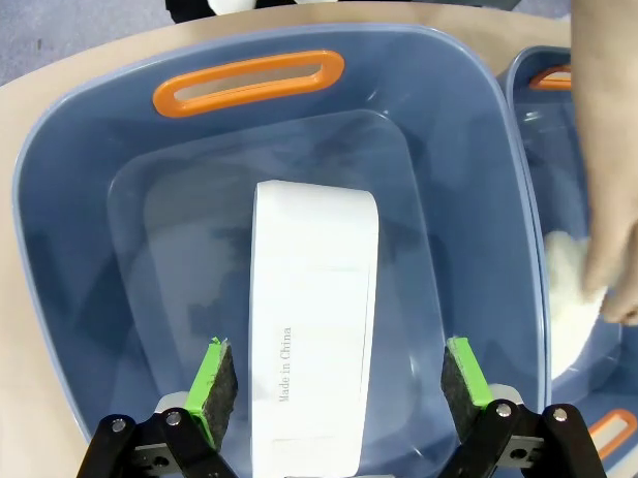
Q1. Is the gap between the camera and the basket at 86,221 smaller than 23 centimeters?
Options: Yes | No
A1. Yes

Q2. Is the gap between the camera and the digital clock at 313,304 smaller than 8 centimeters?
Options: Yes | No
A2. No

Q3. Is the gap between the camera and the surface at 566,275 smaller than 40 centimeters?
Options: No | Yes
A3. Yes

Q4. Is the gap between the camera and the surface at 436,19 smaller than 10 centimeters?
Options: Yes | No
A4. No

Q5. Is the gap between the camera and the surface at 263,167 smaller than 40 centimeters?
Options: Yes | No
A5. Yes

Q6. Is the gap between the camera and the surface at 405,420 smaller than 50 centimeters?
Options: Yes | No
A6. Yes

